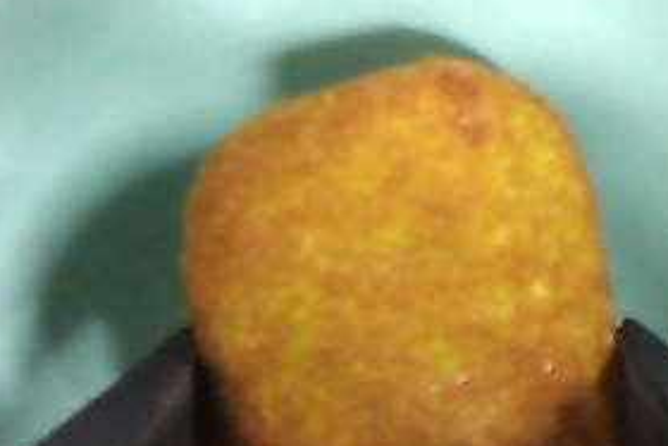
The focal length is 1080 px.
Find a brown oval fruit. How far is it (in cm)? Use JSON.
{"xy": [399, 275], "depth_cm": 10.7}
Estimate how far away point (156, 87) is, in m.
0.14
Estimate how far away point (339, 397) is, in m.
0.10
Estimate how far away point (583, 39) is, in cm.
13.0
